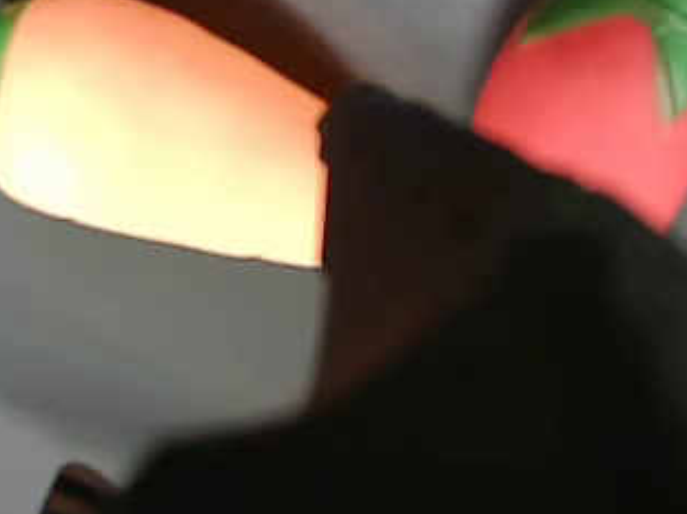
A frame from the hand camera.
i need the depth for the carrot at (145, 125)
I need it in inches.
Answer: 6.7 inches
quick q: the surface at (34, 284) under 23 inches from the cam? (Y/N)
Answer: Y
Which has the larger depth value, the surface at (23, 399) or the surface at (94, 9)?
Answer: The surface at (23, 399)
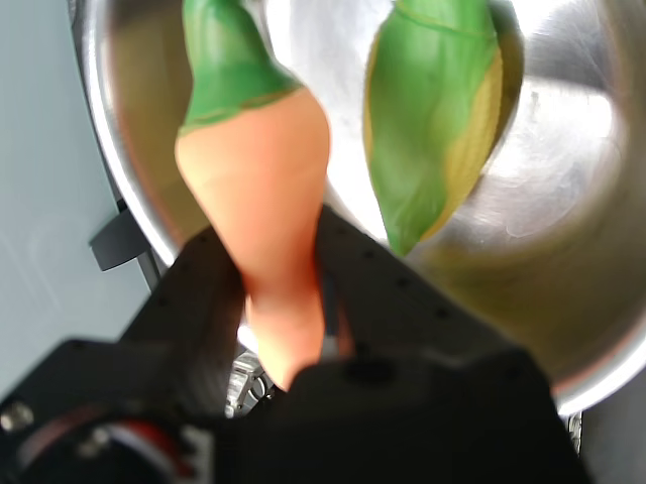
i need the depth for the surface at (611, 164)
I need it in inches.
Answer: 5.3 inches
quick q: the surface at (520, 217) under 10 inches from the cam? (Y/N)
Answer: Y
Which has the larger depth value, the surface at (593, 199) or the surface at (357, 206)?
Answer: The surface at (357, 206)
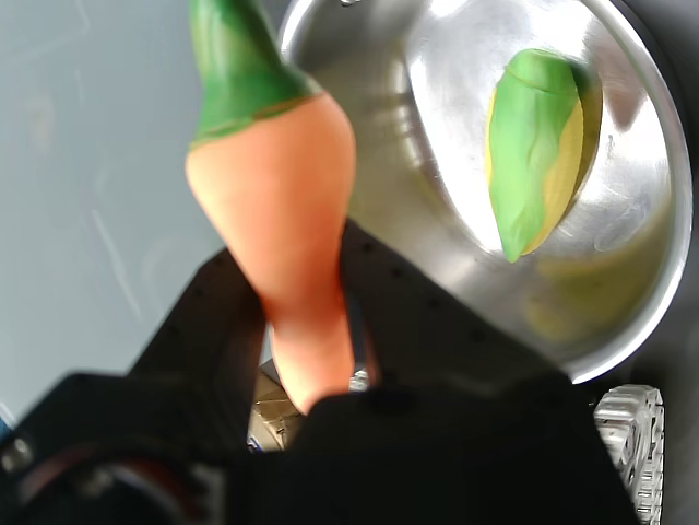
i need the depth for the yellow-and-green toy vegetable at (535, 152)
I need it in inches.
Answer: 7.9 inches
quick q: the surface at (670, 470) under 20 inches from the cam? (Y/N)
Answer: Y
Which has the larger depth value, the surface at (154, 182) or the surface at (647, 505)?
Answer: The surface at (154, 182)
